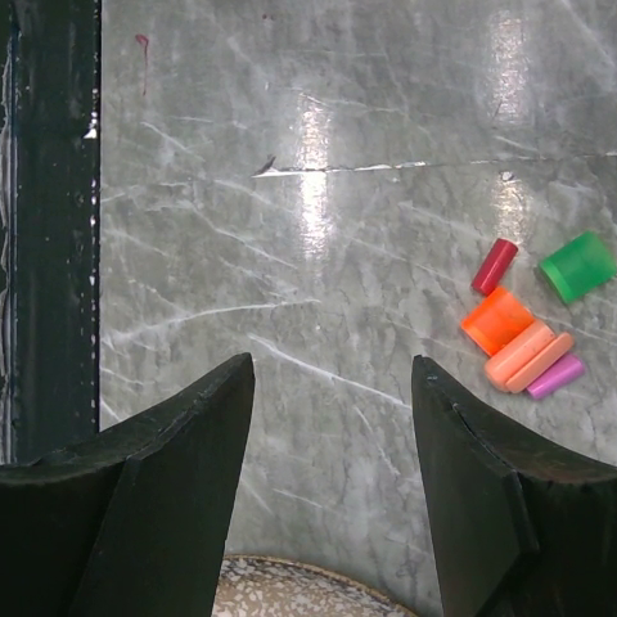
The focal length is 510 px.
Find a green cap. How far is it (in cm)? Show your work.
Pixel: (579, 266)
Edges: (553, 285), (607, 248)
Span in pixels = √((607 - 553)² + (285 - 248)²) = 65 px
Real span ≈ 3.3 cm
Distance from the camera = focal length × real span / span in pixels = 510 × 3.3 / 65 = 25.9 cm
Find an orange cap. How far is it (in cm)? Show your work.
Pixel: (499, 318)
Edges: (476, 342), (517, 301)
Span in pixels = √((517 - 476)² + (342 - 301)²) = 58 px
Real span ≈ 3.1 cm
Distance from the camera = focal length × real span / span in pixels = 510 × 3.1 / 58 = 27.3 cm
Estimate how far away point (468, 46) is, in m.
0.283
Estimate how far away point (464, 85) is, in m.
0.284
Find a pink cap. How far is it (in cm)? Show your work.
Pixel: (567, 369)
Edges: (533, 396), (578, 360)
Span in pixels = √((578 - 533)² + (396 - 360)²) = 58 px
Real span ≈ 3.0 cm
Distance from the camera = focal length × real span / span in pixels = 510 × 3.0 / 58 = 26.4 cm
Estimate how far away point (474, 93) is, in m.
0.282
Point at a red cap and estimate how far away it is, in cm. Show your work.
Pixel: (501, 253)
Edges: (479, 292), (508, 242)
Span in pixels = √((508 - 479)² + (292 - 242)²) = 58 px
Real span ≈ 3.1 cm
Distance from the camera = focal length × real span / span in pixels = 510 × 3.1 / 58 = 27.3 cm
